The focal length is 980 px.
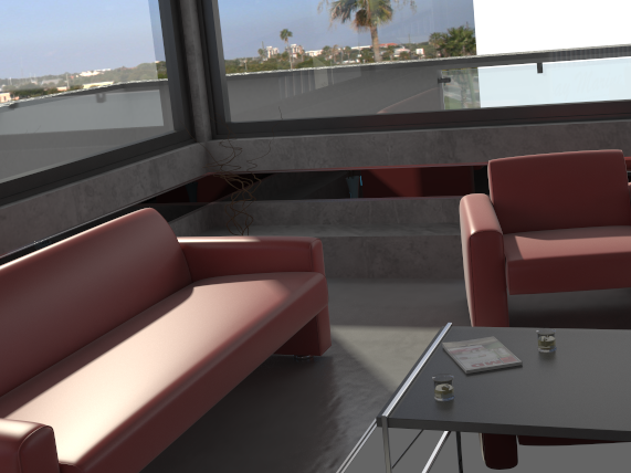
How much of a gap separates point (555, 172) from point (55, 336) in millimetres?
3022

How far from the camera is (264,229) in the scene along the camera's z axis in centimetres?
737

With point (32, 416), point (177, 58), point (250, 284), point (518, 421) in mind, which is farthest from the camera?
point (177, 58)

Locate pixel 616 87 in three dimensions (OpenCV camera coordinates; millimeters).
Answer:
(2028, -1002, 6517)

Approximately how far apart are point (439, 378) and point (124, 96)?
12.7 ft

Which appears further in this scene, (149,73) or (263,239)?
(149,73)

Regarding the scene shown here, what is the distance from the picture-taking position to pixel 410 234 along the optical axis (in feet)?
22.0

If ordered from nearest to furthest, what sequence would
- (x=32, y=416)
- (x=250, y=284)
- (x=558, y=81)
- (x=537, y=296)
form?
(x=32, y=416) < (x=250, y=284) < (x=537, y=296) < (x=558, y=81)

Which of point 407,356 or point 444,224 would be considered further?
point 444,224

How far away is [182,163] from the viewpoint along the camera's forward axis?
718cm

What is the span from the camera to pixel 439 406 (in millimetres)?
3525

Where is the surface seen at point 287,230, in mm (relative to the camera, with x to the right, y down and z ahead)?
(-203, -47, 7247)

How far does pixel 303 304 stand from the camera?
4.84 m

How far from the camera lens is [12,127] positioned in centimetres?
565

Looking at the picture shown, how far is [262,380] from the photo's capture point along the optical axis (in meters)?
5.14

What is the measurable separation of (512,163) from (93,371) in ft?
9.60

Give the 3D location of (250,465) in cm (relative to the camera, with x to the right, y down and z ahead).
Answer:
(-27, 96, 419)

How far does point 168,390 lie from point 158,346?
53cm

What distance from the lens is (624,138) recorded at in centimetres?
640

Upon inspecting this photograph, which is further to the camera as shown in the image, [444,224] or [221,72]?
[221,72]

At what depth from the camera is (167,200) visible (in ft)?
22.9

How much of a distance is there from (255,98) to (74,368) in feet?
12.4

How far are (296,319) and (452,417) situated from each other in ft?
4.83
